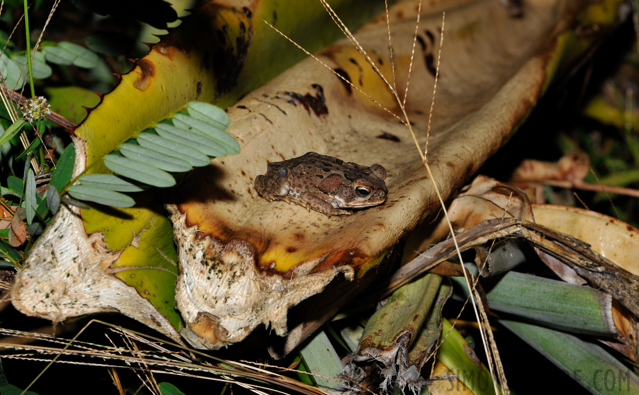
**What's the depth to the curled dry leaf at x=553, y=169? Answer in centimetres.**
Approximately 38.4 cm.

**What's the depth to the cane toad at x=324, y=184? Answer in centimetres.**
Approximately 21.4 cm.

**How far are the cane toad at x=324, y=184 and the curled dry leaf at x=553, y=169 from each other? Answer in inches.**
Somewhere around 9.7 in.

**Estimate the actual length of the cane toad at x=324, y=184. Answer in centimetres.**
I'd say 5.5 cm.

